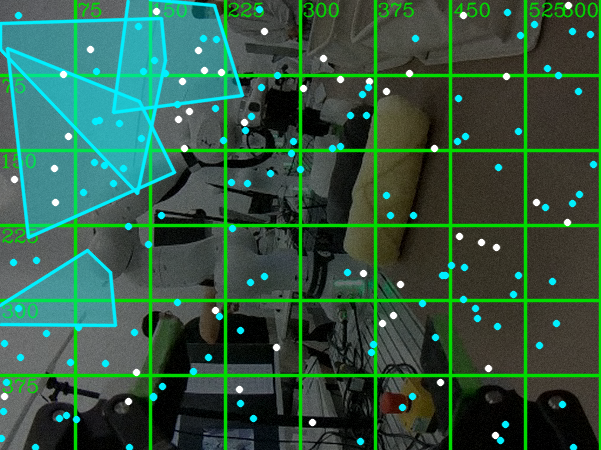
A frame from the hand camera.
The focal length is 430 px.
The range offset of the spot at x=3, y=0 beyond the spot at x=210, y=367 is 193 cm.
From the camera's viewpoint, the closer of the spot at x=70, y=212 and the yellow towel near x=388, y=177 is the yellow towel near x=388, y=177.
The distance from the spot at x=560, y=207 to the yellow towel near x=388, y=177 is 27 cm.
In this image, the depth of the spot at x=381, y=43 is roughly 49 cm.
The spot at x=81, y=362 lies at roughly 309 cm from the camera.
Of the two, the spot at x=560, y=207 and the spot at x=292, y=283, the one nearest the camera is the spot at x=560, y=207.
